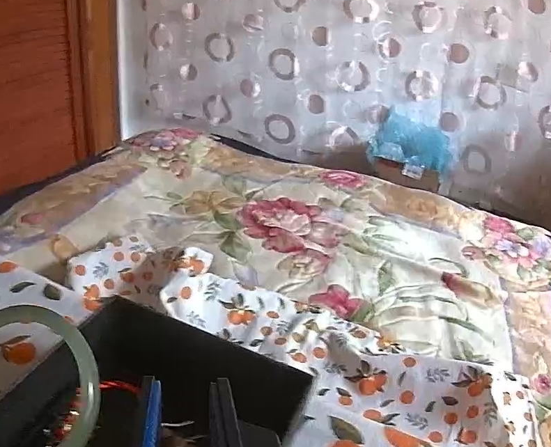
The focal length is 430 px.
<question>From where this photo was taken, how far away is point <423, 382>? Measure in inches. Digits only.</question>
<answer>22.9</answer>
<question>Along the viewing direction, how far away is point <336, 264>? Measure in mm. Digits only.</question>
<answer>921</answer>
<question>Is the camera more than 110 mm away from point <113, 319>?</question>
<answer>yes</answer>
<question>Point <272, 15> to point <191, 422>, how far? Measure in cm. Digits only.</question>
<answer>192.6</answer>
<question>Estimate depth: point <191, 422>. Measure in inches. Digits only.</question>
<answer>8.8</answer>
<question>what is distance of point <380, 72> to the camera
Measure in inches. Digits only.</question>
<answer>71.7</answer>
